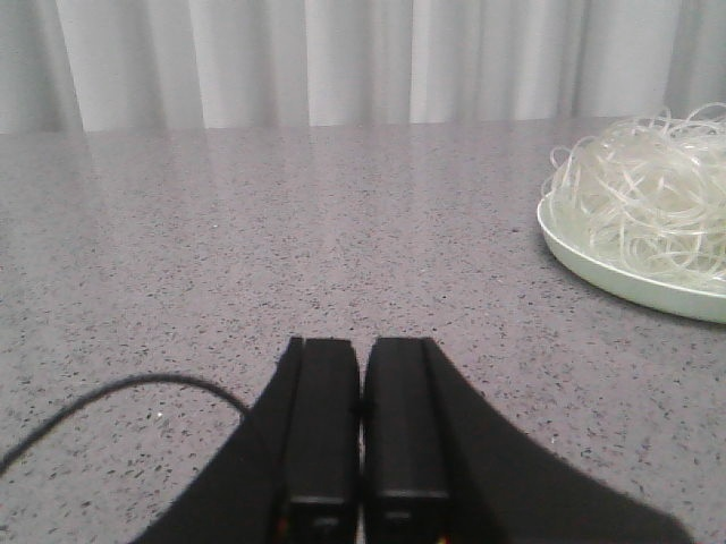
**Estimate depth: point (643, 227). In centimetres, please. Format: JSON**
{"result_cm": 28.2}

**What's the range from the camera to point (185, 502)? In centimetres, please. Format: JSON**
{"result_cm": 6.7}

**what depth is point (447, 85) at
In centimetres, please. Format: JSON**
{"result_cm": 68.1}

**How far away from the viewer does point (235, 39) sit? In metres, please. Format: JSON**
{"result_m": 0.666}

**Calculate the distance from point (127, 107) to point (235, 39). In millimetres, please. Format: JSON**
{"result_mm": 162}

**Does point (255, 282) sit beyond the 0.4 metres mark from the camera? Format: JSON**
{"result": false}

